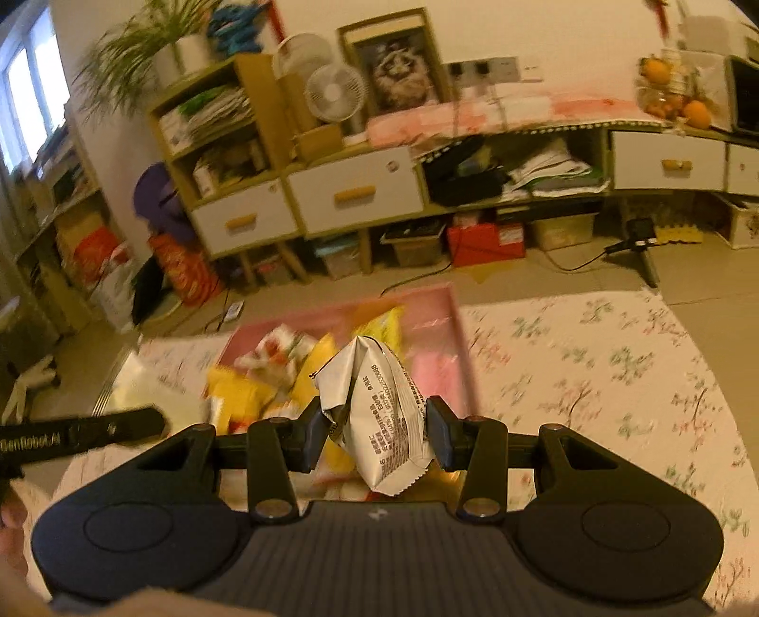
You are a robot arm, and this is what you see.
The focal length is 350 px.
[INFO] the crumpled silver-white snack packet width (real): 34 mm
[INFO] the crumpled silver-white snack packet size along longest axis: 56 mm
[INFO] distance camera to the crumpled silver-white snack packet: 126 mm
